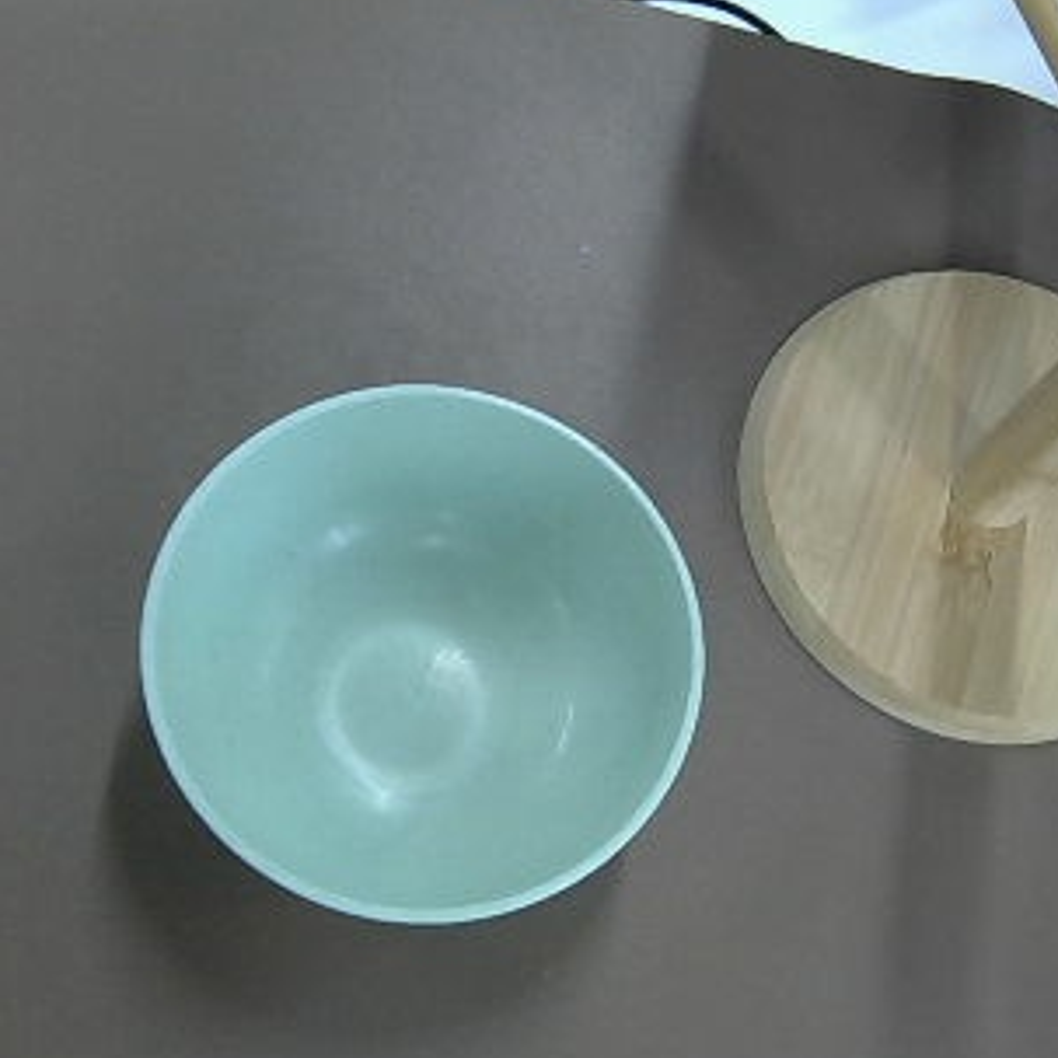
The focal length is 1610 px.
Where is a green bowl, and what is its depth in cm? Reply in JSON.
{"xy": [427, 616], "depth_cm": 43.2}
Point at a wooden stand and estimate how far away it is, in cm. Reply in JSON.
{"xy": [975, 511], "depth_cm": 46.9}
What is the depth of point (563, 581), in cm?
42.6
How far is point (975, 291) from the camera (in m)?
0.504
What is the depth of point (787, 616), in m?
0.465
